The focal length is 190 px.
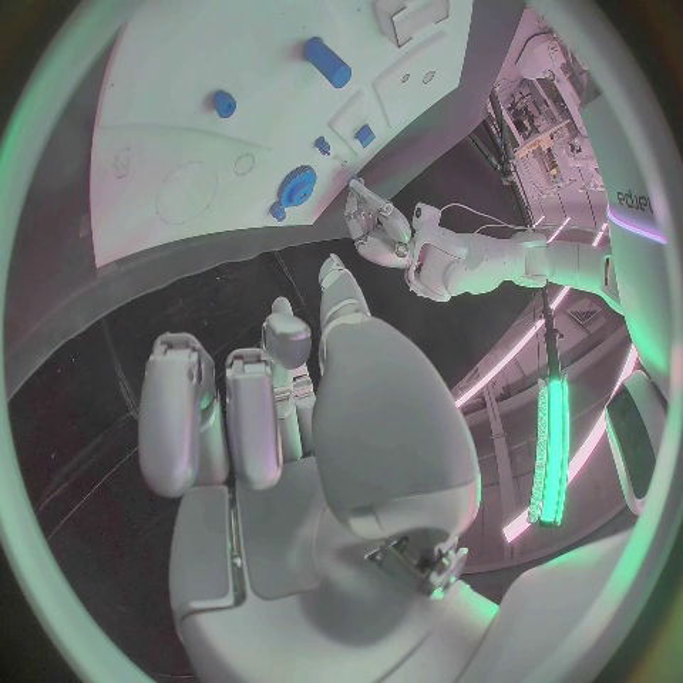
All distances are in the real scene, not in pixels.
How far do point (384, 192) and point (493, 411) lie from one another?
8.834ft

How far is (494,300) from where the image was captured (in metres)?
1.04

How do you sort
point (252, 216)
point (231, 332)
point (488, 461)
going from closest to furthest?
point (252, 216) < point (231, 332) < point (488, 461)

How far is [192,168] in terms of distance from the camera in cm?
11.3

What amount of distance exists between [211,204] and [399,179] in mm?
584

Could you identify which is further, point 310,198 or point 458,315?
point 458,315

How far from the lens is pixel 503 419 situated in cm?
207.1

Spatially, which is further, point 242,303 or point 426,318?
point 426,318

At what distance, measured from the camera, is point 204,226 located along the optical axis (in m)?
0.18

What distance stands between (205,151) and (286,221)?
226 millimetres

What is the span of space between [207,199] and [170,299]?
656 millimetres

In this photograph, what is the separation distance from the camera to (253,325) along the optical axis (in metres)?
0.83

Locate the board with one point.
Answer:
(185, 101)

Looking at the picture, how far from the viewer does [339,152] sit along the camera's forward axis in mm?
242

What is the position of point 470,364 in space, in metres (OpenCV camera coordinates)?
(0.949, 0.135, 1.145)

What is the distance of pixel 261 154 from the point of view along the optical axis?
158 mm

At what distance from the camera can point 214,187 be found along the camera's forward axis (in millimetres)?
149

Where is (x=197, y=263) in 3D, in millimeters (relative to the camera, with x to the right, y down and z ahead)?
(-204, -91, 232)
